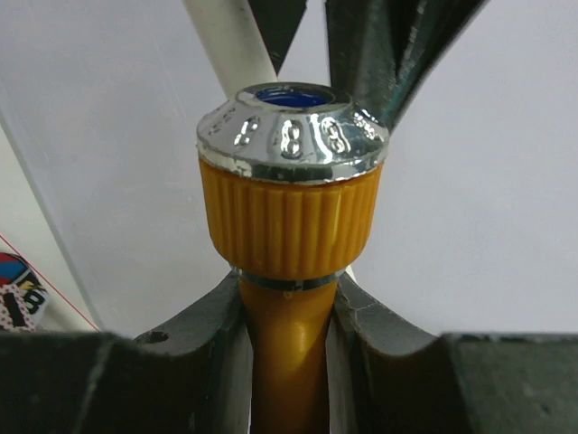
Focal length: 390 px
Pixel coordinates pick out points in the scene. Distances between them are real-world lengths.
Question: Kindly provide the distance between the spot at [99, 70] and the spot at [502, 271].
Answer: 0.625 metres

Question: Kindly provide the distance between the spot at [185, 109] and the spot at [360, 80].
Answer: 0.462 metres

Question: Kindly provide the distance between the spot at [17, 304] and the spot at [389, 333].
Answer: 0.431 metres

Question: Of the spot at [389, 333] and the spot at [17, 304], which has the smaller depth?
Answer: the spot at [389, 333]

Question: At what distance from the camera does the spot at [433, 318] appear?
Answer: 0.564 metres

